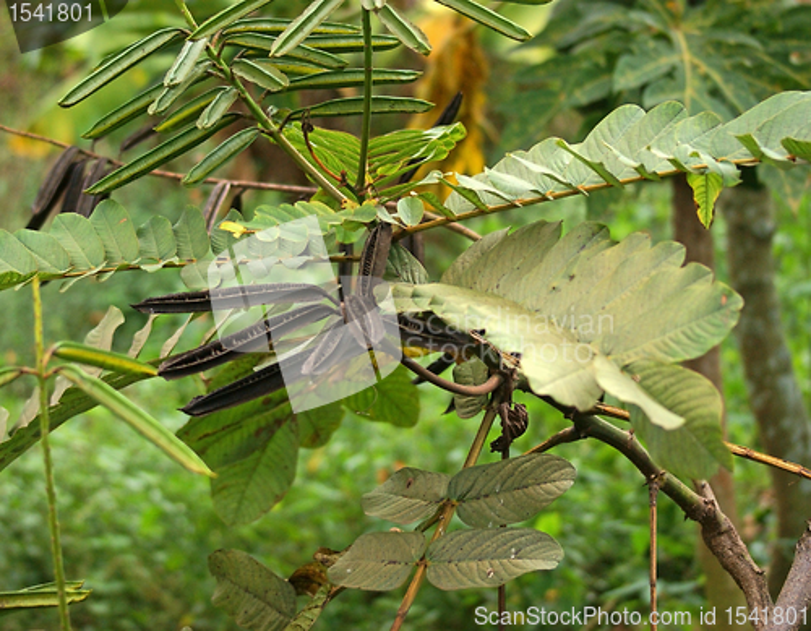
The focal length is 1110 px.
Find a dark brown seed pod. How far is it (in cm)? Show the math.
Pixel: (234, 297)
Opposite edges: (132, 305), (326, 291)
Span in the image = sqrt((326 - 132)^2 + (305 - 291)^2) = 195 px
Real span ≈ 14.0 cm
Depth = focal length * real span / span in the image = 1110 * 14.0 / 195 = 79.7 cm
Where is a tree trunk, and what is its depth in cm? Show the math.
Pixel: (709, 370)
Opposite edges: (683, 175), (725, 607)
Span in the image = sqrt((725 - 683)^2 + (607 - 175)^2) = 434 px
Real span ≈ 65.7 cm
Depth = focal length * real span / span in the image = 1110 * 65.7 / 434 = 168.0 cm
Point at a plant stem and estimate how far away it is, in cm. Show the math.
Pixel: (446, 513)
Opposite edges: (394, 630), (498, 393)
Span in the image = sqrt((498 - 394)^2 + (630 - 393)^2) = 259 px
Real span ≈ 19.7 cm
Depth = focal length * real span / span in the image = 1110 * 19.7 / 259 = 84.4 cm
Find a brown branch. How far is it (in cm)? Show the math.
Pixel: (693, 510)
Opposite edges: (581, 414), (771, 607)
Span in the image = sqrt((771 - 581)^2 + (607 - 414)^2) = 271 px
Real span ≈ 20.9 cm
Depth = focal length * real span / span in the image = 1110 * 20.9 / 271 = 85.6 cm
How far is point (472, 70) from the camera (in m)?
2.160
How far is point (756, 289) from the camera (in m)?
1.807
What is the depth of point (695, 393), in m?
0.668
